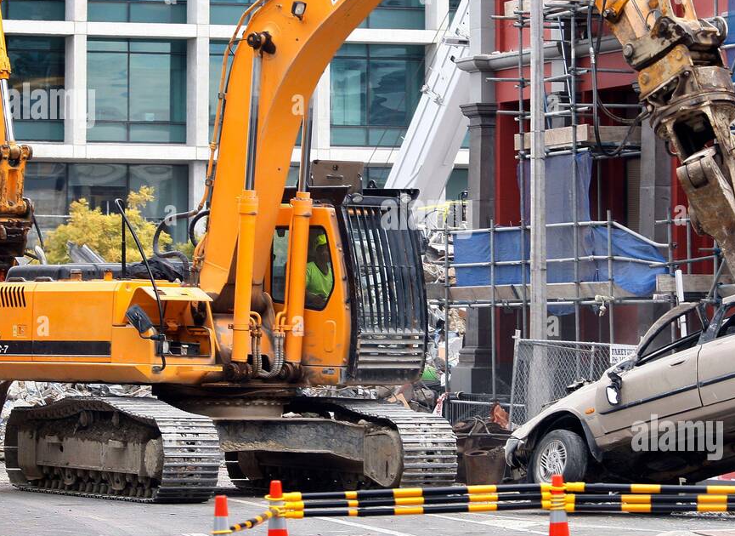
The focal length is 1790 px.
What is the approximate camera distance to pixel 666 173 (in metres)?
30.4

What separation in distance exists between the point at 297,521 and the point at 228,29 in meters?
44.1

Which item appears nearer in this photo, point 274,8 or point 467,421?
point 274,8

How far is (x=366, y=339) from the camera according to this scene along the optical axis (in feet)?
61.8

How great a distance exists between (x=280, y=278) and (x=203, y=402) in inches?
61.5

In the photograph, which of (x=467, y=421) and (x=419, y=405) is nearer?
(x=467, y=421)

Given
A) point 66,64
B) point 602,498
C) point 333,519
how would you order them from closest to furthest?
point 602,498
point 333,519
point 66,64

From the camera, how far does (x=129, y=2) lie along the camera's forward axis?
5914cm

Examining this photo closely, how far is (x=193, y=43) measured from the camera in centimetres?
5902

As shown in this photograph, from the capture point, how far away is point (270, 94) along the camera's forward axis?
60.7 ft

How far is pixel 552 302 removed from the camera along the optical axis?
1184 inches

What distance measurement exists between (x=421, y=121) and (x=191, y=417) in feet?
70.2

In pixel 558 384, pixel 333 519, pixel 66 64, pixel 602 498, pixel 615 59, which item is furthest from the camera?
pixel 66 64

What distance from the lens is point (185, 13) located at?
59582 millimetres

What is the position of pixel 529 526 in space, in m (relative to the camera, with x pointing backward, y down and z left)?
(-16.40, 2.36, -1.49)

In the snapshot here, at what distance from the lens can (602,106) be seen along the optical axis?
92.7ft

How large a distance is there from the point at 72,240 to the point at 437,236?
957 cm

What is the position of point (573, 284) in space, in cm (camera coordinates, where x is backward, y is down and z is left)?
(-2928, 27, -337)

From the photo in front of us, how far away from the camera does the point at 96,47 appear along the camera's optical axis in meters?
58.9

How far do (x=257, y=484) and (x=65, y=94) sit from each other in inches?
1540

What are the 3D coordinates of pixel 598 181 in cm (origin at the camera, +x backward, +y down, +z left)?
(-3284, -158, -425)

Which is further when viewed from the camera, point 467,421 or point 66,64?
point 66,64

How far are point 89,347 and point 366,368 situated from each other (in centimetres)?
291
